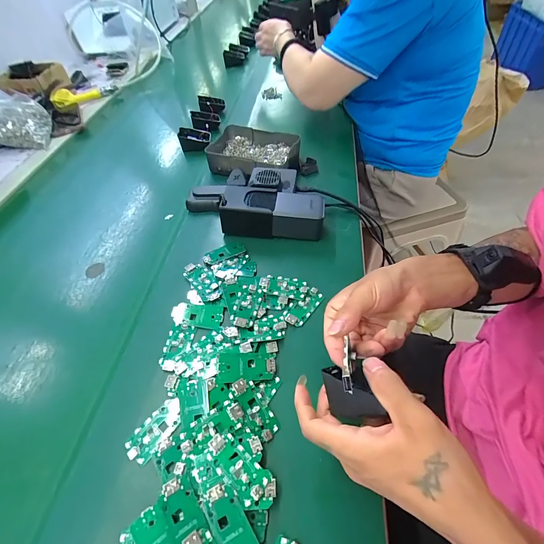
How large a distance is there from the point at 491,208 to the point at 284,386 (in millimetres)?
1698

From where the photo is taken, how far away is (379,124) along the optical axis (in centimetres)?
69.0

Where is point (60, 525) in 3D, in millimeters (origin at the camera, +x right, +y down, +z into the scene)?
(-190, 227, 268)

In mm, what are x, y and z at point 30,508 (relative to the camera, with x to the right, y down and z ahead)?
(-253, 248, 314)

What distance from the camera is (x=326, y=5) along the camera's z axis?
77.4cm

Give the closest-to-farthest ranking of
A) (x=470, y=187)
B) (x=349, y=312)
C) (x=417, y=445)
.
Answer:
(x=417, y=445)
(x=349, y=312)
(x=470, y=187)

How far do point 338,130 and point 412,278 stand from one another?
1.713ft

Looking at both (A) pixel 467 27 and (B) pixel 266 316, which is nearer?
(B) pixel 266 316

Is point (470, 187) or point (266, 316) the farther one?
point (470, 187)

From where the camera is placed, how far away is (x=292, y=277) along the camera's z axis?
0.419 metres

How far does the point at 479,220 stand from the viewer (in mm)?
1502

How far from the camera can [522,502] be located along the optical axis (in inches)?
11.81

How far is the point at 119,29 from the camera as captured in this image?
1.073 metres

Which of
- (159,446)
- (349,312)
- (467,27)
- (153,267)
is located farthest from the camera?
(467,27)

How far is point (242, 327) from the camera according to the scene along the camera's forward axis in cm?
36.6

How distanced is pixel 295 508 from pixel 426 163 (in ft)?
2.453

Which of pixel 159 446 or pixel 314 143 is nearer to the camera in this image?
pixel 159 446

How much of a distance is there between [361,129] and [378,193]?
157mm

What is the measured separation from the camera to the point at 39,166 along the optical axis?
71.6 centimetres

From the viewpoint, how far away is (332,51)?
1.892 ft

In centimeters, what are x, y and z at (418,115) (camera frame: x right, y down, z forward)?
(32.1, -34.4, 65.6)

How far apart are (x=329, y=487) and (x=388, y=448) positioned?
0.113 metres

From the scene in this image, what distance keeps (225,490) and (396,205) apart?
73.4 centimetres
